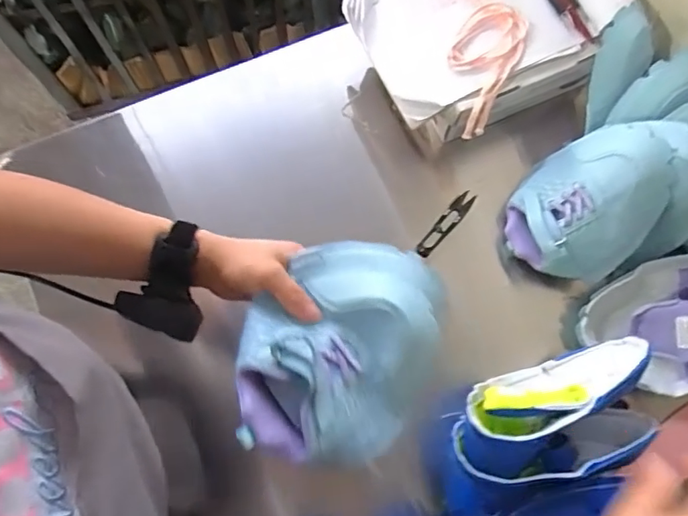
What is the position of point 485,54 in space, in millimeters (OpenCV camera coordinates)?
(159, -228, 581)

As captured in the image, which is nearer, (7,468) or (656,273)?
(7,468)

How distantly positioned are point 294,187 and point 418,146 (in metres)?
1.184

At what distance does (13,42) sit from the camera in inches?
44.30

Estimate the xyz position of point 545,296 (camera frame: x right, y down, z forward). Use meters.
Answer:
(0.253, 0.048, 0.651)

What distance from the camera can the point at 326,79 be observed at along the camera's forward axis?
4.971ft

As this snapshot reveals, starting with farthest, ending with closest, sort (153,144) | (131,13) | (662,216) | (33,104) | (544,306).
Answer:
(153,144) → (33,104) → (131,13) → (544,306) → (662,216)

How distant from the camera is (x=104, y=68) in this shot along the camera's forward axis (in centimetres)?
120.7

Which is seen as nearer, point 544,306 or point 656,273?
point 656,273

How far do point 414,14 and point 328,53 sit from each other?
884 mm

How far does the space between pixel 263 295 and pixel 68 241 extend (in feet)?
0.528

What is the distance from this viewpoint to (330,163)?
5.803ft

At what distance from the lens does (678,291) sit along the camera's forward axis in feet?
1.946

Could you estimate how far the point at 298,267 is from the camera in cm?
45.8

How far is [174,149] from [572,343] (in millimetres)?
1506

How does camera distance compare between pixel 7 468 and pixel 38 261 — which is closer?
pixel 7 468

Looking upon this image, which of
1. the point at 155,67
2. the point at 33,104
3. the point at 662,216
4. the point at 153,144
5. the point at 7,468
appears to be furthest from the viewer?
the point at 153,144

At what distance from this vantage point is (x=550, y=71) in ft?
1.956

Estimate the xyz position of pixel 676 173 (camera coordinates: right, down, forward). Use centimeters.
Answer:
(33.5, -8.5, 52.3)

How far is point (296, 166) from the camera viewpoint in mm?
1786

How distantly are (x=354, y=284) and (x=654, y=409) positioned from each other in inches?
15.40

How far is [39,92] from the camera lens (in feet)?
5.120

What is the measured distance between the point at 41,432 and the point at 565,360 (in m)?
0.505
